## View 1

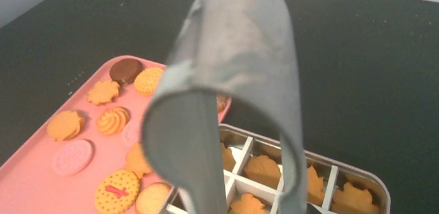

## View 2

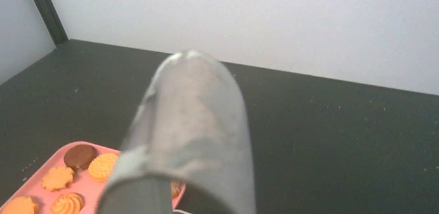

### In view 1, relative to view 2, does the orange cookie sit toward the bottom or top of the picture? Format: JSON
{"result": "top"}

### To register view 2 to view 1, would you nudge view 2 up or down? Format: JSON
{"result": "up"}

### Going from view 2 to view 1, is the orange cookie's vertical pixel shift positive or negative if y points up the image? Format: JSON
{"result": "positive"}

